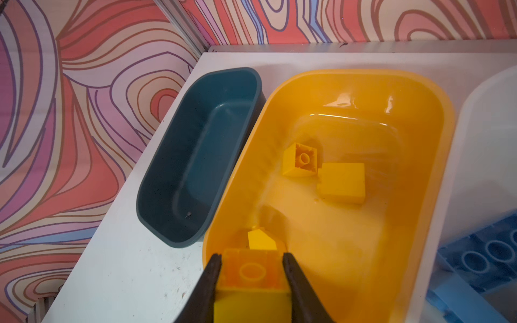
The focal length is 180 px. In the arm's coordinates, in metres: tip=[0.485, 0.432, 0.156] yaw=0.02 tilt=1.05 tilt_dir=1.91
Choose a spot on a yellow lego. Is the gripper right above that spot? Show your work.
Yellow lego: pixel (252, 282)
Spot straight below the gripper: (245, 263)
Gap right in the picture ~ 0.011 m
Gap up in the picture ~ -0.007 m
Picture right, in the arm's axes = (cos(yaw), sin(yaw)) = (cos(0.02), sin(0.02)) = (1.000, 0.020)
Picture up, in the arm's axes = (-sin(yaw), cos(yaw)) = (-0.020, 1.000)
Move = gap right * picture right + gap up * picture up = 0.011 * (1.000, 0.020) + (-0.007) * (-0.020, 1.000) = (0.011, -0.007) m
Target = tip + move = (0.485, 0.432) + (0.011, -0.007) = (0.496, 0.425) m
Length of the move = sqrt(0.011**2 + (-0.007)**2) = 0.013 m
Lined up (within 0.02 m)? 0.013 < 0.02, so yes
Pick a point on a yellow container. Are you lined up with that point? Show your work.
Yellow container: pixel (439, 117)
Spot straight below the gripper: (245, 263)
Gap right in the picture ~ 0.132 m
Gap up in the picture ~ 0.091 m
Picture right, in the arm's axes = (cos(yaw), sin(yaw)) = (cos(0.02), sin(0.02)) = (1.000, 0.020)
Picture up, in the arm's axes = (-sin(yaw), cos(yaw)) = (-0.020, 1.000)
Move = gap right * picture right + gap up * picture up = 0.132 * (1.000, 0.020) + 0.091 * (-0.020, 1.000) = (0.130, 0.094) m
Target = tip + move = (0.485, 0.432) + (0.130, 0.094) = (0.615, 0.526) m
Length of the move = sqrt(0.130**2 + 0.094**2) = 0.160 m
Lined up (within 0.02 m)? 0.160 >= 0.02, so no
